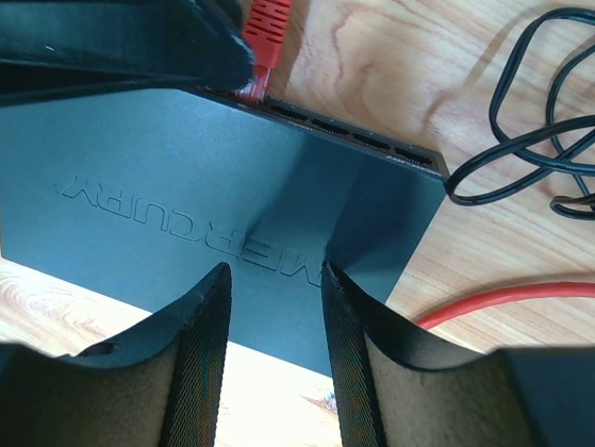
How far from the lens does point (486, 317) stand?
7.06 inches

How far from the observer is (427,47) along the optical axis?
133 mm

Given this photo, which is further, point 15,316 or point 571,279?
point 15,316

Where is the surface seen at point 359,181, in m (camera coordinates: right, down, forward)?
(0.020, -0.013, 0.132)

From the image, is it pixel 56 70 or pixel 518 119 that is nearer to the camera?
pixel 56 70

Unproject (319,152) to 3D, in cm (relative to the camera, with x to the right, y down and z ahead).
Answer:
(0.7, -2.2, 13.0)

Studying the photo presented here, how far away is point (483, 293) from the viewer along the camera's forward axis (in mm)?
172

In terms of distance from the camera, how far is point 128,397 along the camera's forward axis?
0.049 metres

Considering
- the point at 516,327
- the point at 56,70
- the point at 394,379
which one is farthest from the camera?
the point at 516,327

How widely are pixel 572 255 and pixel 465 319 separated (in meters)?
0.048

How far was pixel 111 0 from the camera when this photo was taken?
0.275 feet

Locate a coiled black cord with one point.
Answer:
(525, 134)

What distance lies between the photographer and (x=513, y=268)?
0.545 ft

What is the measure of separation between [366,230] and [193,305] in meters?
0.065

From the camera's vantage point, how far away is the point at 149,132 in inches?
5.32

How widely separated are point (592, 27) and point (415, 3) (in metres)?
0.052

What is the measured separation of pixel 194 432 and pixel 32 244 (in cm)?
12.6

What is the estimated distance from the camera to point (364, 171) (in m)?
0.130
